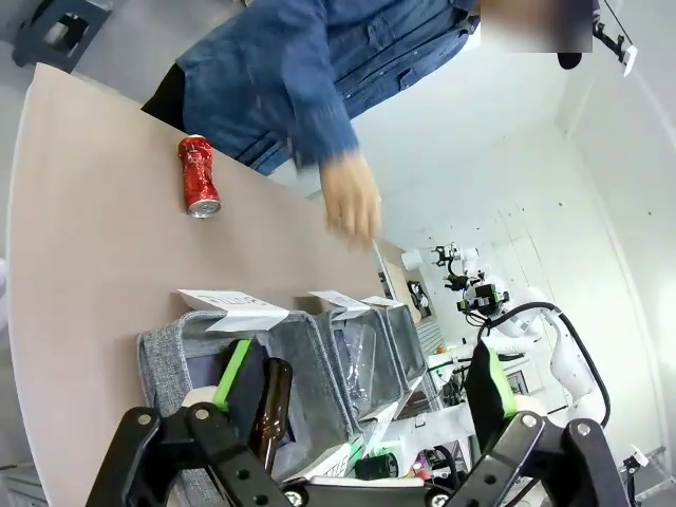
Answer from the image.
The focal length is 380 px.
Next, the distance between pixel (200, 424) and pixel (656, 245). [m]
About 3.124 meters.
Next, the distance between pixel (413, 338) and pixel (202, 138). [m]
About 0.863 meters.
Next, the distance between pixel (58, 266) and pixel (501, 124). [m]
About 3.394 meters.
